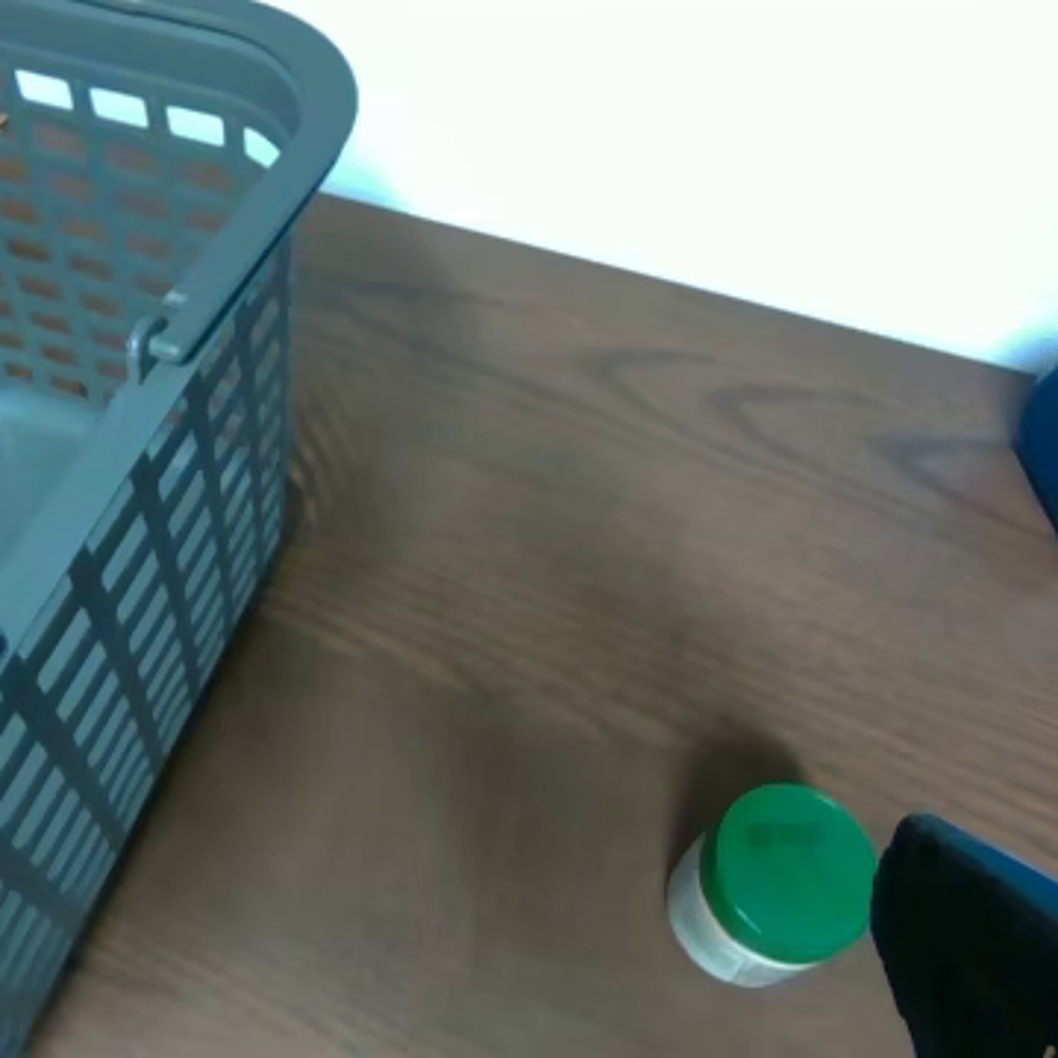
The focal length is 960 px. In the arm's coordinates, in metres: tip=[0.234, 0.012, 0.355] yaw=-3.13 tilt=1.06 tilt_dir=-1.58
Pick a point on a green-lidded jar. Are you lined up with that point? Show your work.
Green-lidded jar: pixel (771, 883)
Where the gripper would land if lowered vertically: below the picture
Gap right in the picture ≈ 0.153 m
Gap up in the picture ≈ 0.069 m
Picture right, in the arm's axes = (cos(yaw), sin(yaw)) = (cos(-3.13), sin(-3.13)) = (-1.000, -0.012)
Picture up, in the arm's axes = (-sin(yaw), cos(yaw)) = (0.012, -1.000)
Move = gap right × picture right + gap up × picture up = 0.153 × (-1.000, -0.012) + 0.069 × (0.012, -1.000) = (-0.152, -0.071) m
Target = tip + move = (0.234, 0.012) + (-0.152, -0.071) = (0.082, -0.059) m
Distance to move = √((-0.152)² + (-0.071)²) = 0.168 m
Lined up (within 0.02 m)? 0.168 ≥ 0.02, so no
